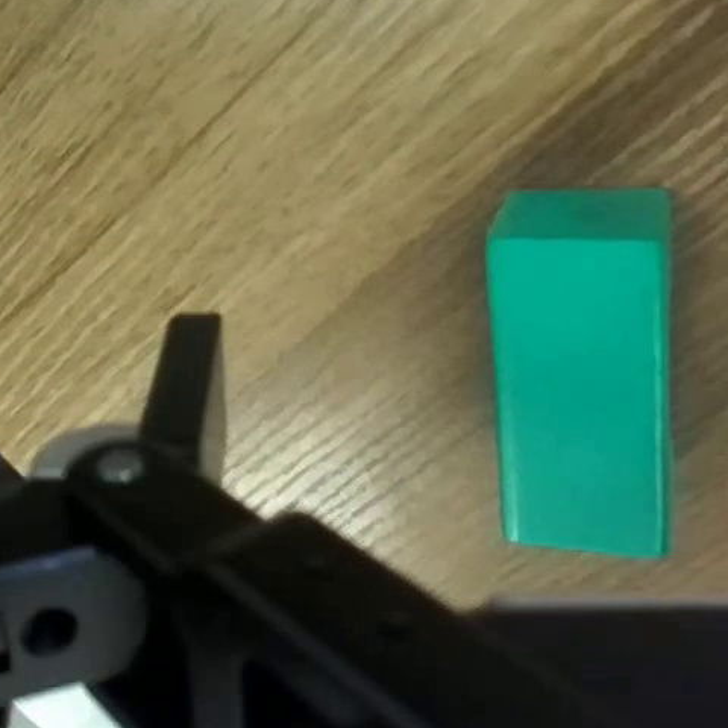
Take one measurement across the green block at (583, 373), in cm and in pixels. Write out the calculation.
Real span ≈ 2.8 cm
Edges: (496, 373), (668, 373)
Apparent span = 668 − 496 = 172 px
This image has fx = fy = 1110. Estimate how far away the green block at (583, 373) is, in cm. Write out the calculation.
Depth = focal length × real span ÷ apparent span = 1110 × 2.8 ÷ 172 = 18.1 cm
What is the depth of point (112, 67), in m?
0.227
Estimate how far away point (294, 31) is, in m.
0.214
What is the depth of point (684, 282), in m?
0.209
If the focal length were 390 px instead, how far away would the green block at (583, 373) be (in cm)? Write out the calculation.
Depth = focal length × real span ÷ apparent span = 390 × 2.8 ÷ 172 = 6.3 cm
